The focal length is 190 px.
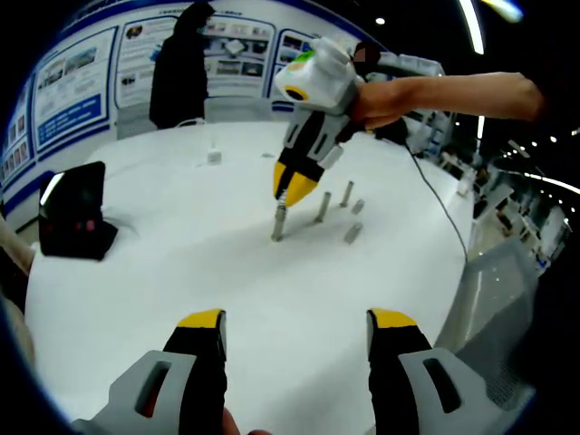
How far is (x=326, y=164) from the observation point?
210mm

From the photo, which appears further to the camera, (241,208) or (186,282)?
(241,208)

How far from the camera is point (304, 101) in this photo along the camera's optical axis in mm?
182

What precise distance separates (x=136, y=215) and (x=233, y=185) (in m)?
0.212

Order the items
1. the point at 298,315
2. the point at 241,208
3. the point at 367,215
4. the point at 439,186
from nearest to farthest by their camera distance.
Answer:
the point at 298,315 → the point at 241,208 → the point at 367,215 → the point at 439,186

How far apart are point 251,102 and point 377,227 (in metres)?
1.021

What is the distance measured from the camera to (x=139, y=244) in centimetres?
22.2

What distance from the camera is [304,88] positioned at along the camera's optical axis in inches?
6.04

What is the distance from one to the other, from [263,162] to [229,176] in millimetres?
126

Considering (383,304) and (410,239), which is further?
(410,239)

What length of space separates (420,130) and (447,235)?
210.6 cm

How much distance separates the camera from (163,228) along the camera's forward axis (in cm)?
25.8

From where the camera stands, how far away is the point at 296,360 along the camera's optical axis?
0.157m

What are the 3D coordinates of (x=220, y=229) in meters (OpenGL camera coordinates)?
(-0.112, -0.012, -0.284)

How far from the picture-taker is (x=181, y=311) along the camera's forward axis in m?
0.171

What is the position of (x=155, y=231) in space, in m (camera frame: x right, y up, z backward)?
(-0.218, -0.015, -0.249)

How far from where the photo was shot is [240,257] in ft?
0.818
